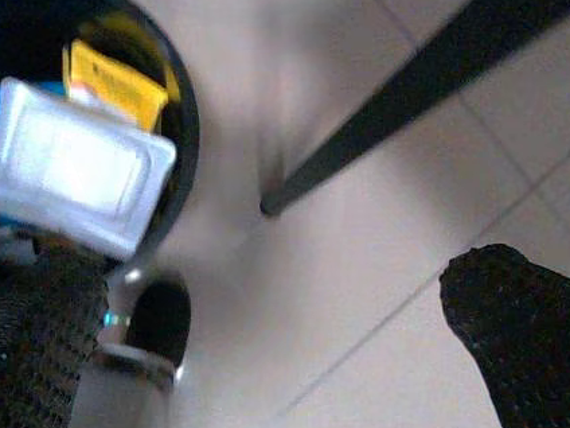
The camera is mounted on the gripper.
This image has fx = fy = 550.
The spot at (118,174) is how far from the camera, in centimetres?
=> 46.4
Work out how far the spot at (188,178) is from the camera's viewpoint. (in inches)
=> 19.2
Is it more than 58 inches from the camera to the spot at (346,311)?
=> no
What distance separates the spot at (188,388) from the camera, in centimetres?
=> 59.0
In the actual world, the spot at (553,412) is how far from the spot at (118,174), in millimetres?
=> 432
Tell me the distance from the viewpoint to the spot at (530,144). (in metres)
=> 0.690
